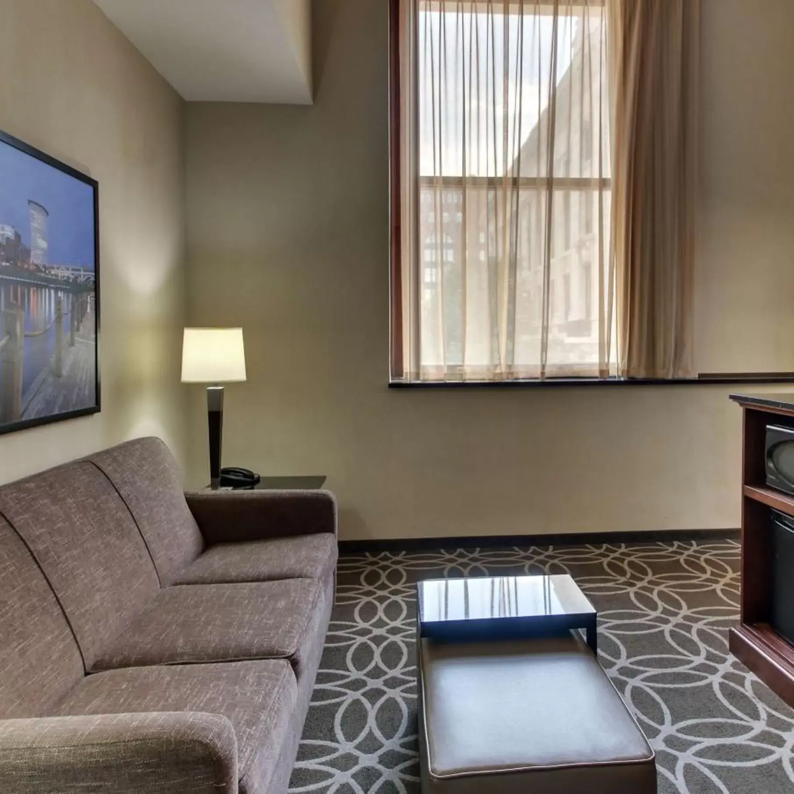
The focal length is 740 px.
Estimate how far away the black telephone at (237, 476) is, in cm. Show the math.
Edges: (219, 477), (261, 479)
Actual size parallel to the image plane ~ 20.3 cm
Size in the image = sqrt((261 - 219)**2 + (479 - 477)**2) = 42 px
Distance = focal length * actual size / size in the image = 740 * 20.3 / 42 = 357.7 cm
